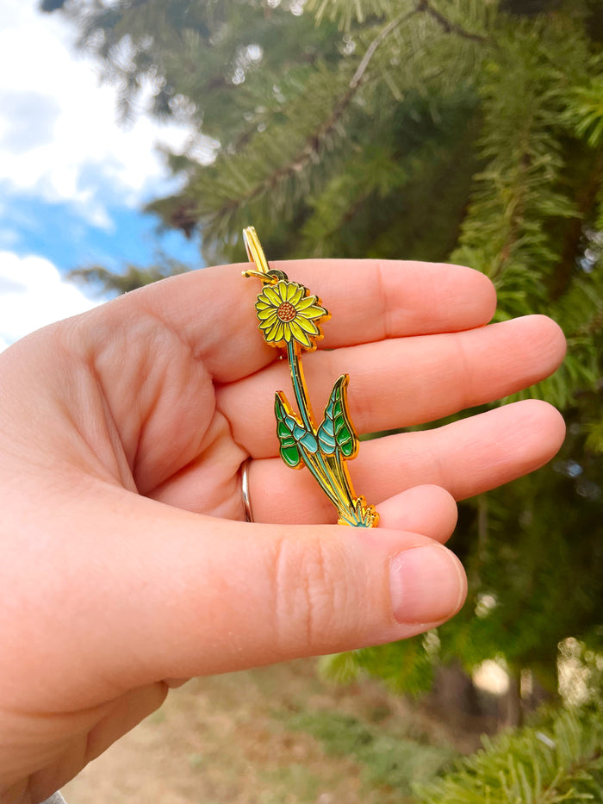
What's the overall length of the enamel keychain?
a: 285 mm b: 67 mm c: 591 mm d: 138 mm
b
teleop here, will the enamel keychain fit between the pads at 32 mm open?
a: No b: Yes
b
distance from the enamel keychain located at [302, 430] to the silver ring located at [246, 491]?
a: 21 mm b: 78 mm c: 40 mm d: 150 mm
a
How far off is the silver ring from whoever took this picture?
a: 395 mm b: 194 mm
b
